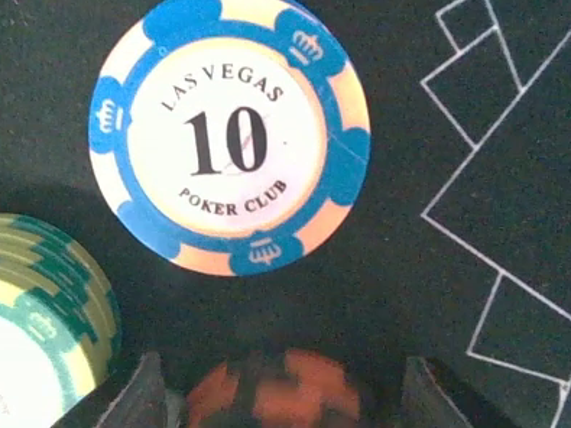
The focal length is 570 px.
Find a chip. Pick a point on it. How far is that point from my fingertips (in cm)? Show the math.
Where the fingertips would meet: pixel (283, 386), depth ≈ 9.6 cm
Chip: pixel (230, 126), depth ≈ 7.8 cm
Forward = object depth - fingertip depth = 7.8 - 9.6 = -1.8 cm
Right of the fingertips ≈ -0.8 cm
Down from the fingertips ≈ -4.2 cm
Total distance = sqrt(forward^2 + right^2 + down^2) = sqrt((-1.8)^2 + (-0.8)^2 + (-4.2)^2) = 4.6 cm
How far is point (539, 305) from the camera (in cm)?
9.3
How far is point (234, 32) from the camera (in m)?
0.076
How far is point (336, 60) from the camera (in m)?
0.075
